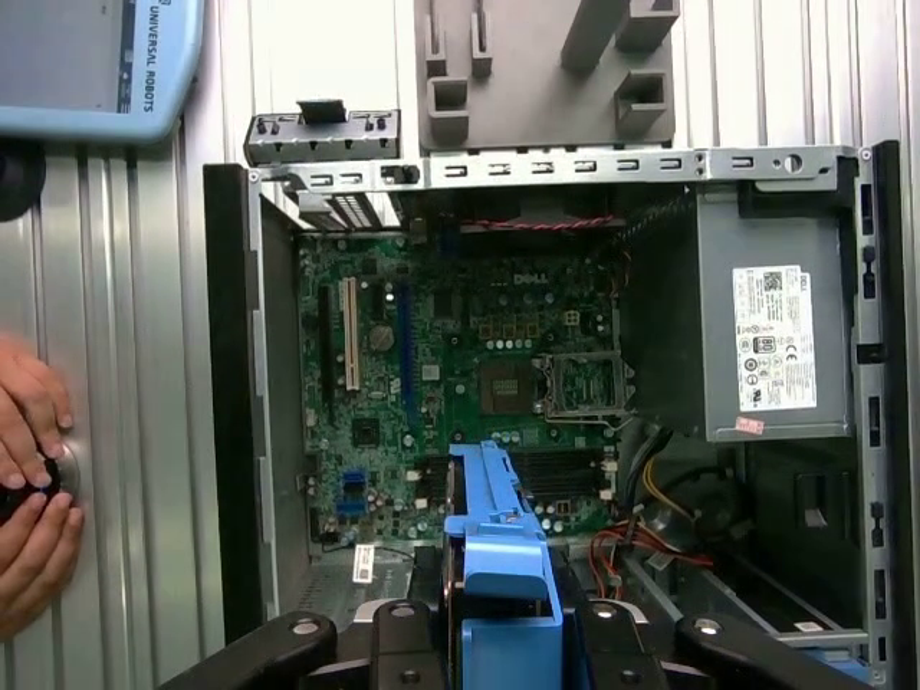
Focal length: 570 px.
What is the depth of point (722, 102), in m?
0.467
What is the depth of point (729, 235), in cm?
30.6
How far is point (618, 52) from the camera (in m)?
0.458
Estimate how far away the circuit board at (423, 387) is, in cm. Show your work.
Real span ≈ 24.4 cm
Edges: (304, 391), (620, 381)
Span in pixels = sqrt((620 - 304)^2 + (391 - 381)^2) = 316 px
Distance from the camera = focal length * real span / span in pixels = 570 * 24.4 / 316 = 44.0 cm
